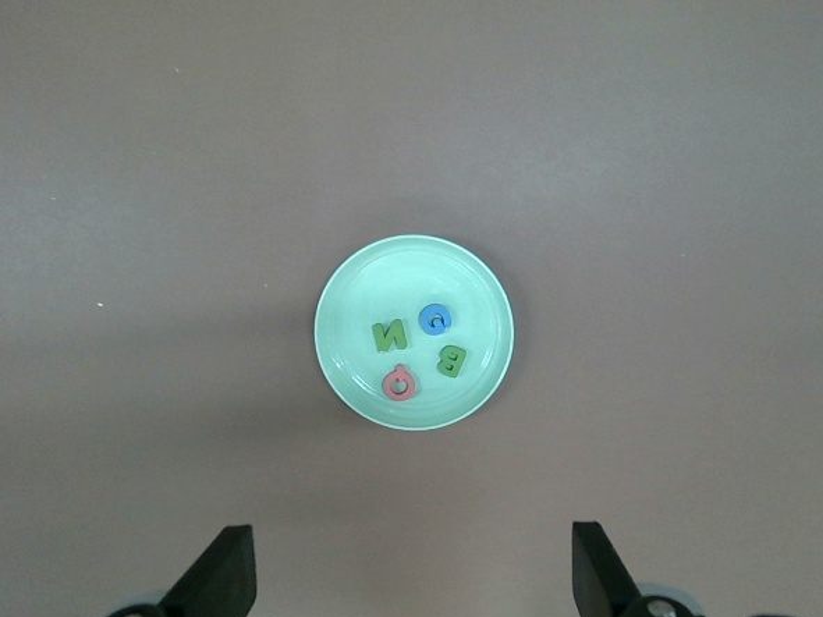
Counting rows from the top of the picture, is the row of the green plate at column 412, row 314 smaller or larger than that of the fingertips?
smaller
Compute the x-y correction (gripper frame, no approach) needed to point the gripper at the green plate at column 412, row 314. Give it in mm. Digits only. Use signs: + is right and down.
[-22, -37]
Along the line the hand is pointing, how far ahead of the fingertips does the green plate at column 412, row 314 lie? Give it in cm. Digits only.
39.4
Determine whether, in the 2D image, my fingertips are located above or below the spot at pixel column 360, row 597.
above
